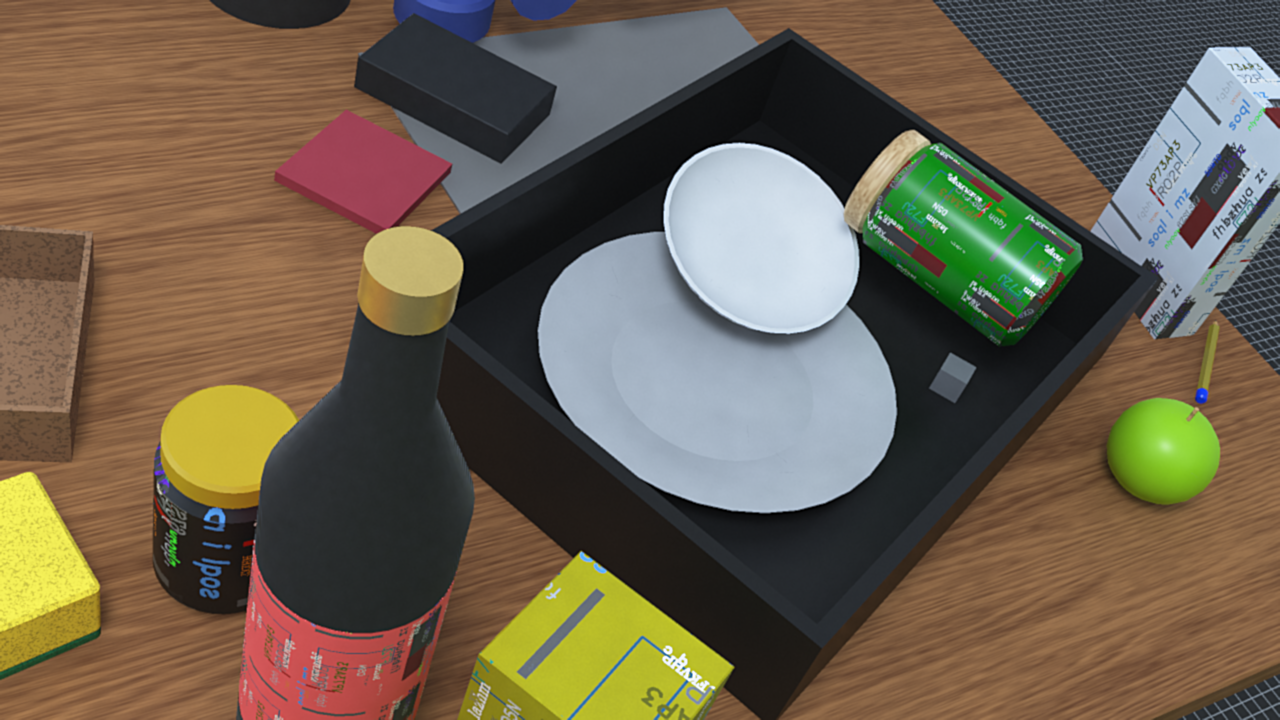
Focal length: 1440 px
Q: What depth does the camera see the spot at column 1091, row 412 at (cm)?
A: about 92.9 cm
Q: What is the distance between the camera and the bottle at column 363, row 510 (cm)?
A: about 48.2 cm
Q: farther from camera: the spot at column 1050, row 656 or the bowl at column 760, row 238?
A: the bowl at column 760, row 238
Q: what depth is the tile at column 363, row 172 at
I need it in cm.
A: about 89.3 cm
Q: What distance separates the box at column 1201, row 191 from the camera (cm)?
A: about 94.4 cm
